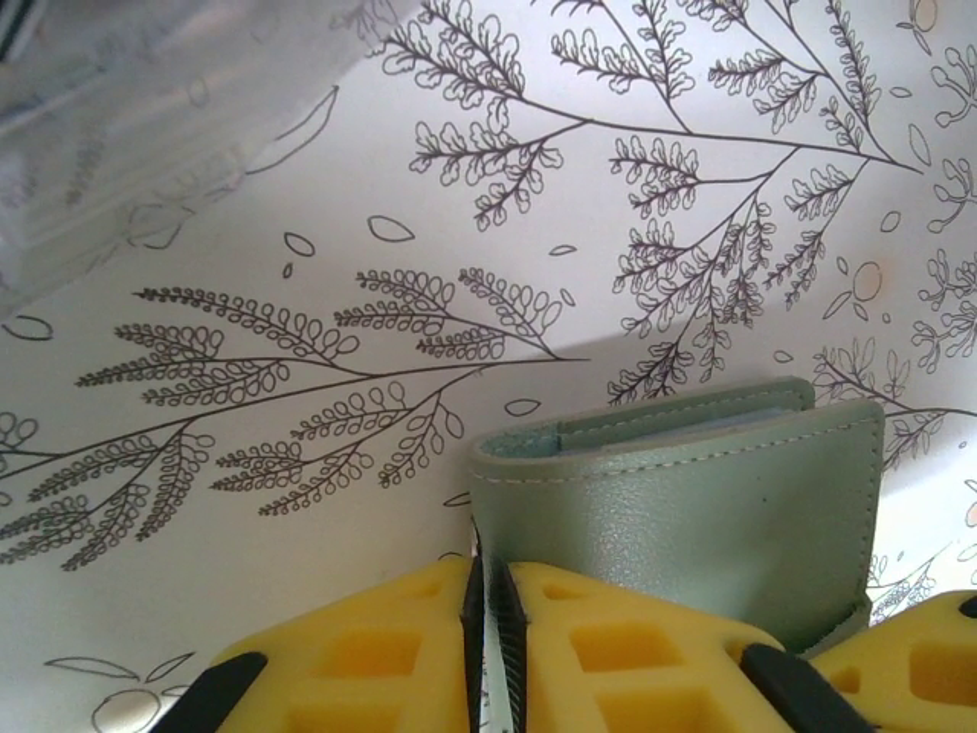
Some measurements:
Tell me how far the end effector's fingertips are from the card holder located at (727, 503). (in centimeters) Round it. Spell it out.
Four centimetres.
